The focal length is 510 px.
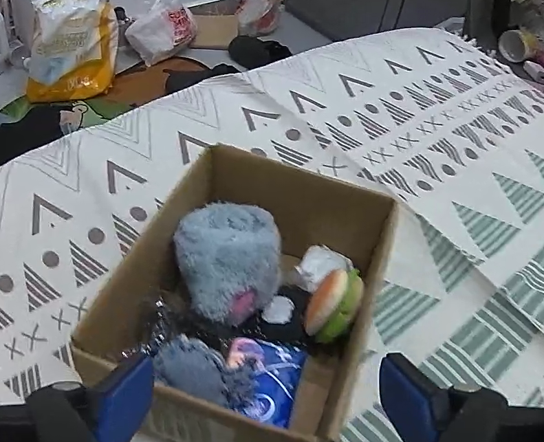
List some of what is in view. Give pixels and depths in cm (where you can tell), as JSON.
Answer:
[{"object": "small plush burger", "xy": [334, 305], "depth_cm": 32.9}, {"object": "shiny blue packet", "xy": [274, 388], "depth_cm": 31.6}, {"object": "fluffy blue-grey plush", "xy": [226, 257], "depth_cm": 32.9}, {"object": "brown cardboard box", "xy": [364, 264]}, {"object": "patterned cloth", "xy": [515, 195], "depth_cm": 51.4}]

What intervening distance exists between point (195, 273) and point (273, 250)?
5.4 centimetres

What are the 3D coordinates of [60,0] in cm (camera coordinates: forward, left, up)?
(106.3, 50.0, 52.8)

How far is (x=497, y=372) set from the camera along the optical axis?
1.195 feet

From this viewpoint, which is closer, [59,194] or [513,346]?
[513,346]

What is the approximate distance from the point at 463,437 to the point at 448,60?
0.70 metres

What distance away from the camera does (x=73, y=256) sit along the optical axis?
40.9 centimetres

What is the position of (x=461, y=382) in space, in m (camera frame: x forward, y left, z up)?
(0.357, -0.145, -0.122)

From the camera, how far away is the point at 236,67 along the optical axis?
1.39m

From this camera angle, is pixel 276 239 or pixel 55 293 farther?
pixel 55 293

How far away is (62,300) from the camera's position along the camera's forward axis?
37.9cm

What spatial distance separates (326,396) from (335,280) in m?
0.08

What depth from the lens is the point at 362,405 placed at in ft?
1.12

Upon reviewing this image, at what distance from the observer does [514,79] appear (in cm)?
68.5

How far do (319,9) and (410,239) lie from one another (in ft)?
4.54

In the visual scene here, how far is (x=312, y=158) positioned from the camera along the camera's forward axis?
19.84 inches

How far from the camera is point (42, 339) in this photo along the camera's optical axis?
35.4 cm

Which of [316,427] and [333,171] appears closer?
[316,427]
